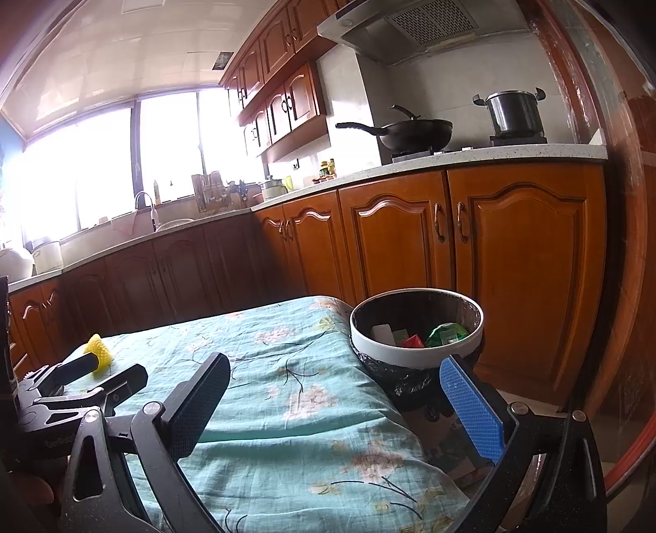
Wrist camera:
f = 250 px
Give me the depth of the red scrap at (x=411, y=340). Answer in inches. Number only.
14.1

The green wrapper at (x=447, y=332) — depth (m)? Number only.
0.400

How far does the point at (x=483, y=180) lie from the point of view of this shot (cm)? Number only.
51.7

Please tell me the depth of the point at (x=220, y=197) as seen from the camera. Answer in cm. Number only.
176.8

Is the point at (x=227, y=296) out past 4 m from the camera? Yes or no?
No

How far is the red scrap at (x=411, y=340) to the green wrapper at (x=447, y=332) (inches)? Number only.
3.5

